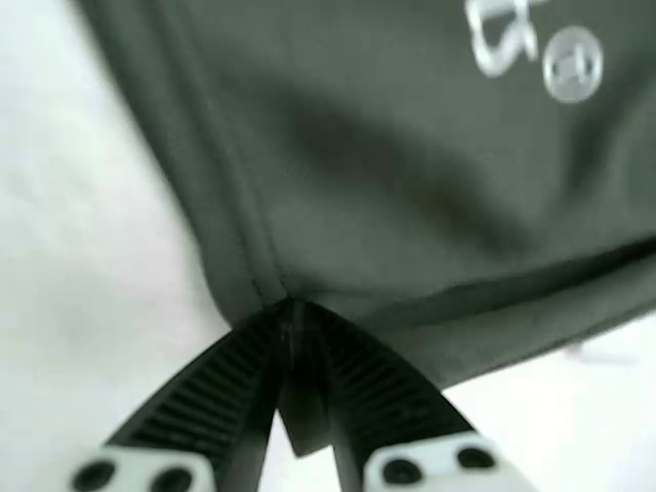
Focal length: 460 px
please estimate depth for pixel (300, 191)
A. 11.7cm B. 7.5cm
A
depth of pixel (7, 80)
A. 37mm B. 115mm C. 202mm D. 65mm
B
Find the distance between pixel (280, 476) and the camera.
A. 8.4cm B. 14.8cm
B
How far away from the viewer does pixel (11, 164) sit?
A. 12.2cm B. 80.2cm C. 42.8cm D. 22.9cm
A
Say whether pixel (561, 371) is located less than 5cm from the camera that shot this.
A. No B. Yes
A
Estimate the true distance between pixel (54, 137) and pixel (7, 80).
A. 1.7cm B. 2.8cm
A
